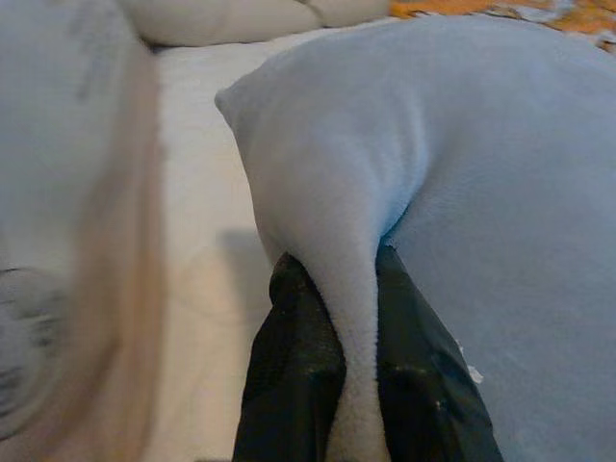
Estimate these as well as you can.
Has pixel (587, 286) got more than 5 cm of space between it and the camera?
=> Yes.
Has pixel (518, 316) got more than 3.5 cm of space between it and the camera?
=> Yes.
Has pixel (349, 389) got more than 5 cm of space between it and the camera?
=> Yes.
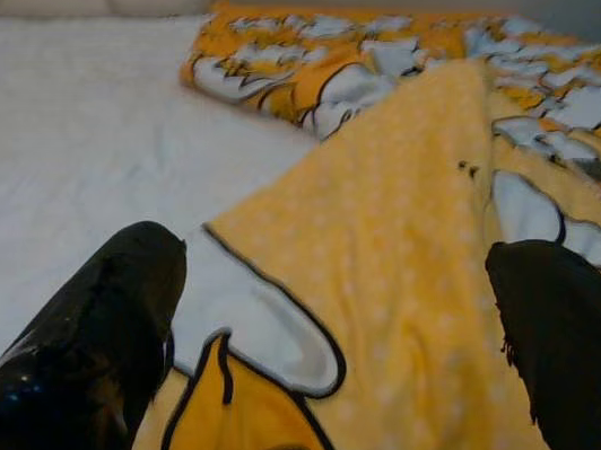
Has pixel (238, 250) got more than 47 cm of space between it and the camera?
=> No.
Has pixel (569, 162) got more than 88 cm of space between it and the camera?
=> No.
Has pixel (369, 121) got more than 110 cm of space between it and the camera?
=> No.
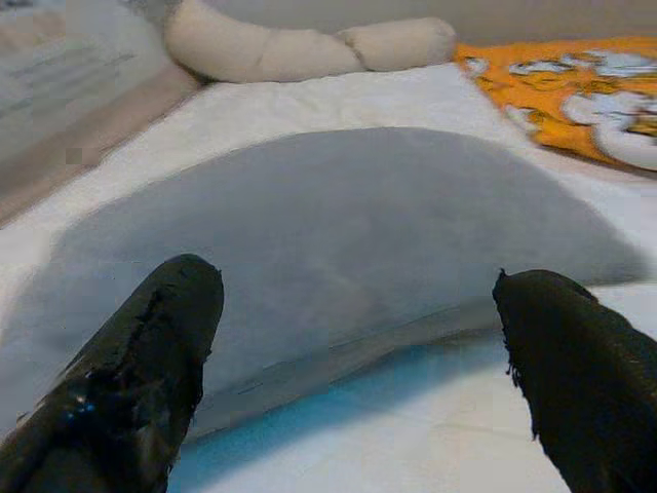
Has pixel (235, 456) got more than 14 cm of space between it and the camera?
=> Yes.
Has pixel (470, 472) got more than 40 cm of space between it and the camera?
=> No.
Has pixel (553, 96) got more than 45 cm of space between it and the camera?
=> Yes.
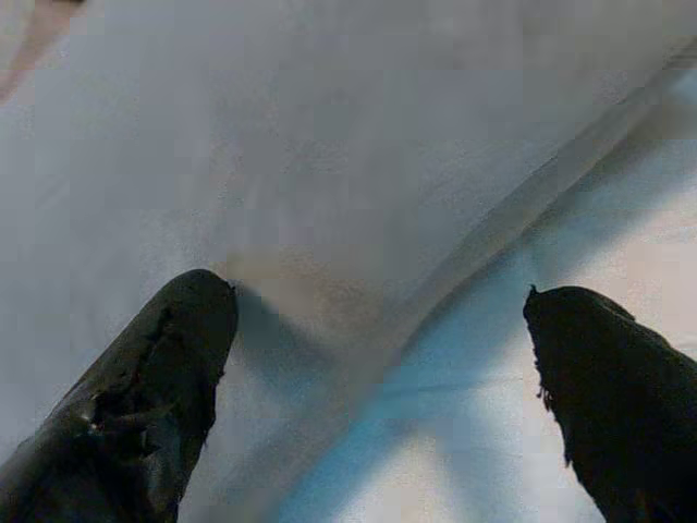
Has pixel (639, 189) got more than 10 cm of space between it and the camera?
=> Yes.
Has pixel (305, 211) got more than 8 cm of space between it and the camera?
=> Yes.
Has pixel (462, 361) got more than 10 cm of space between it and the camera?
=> Yes.
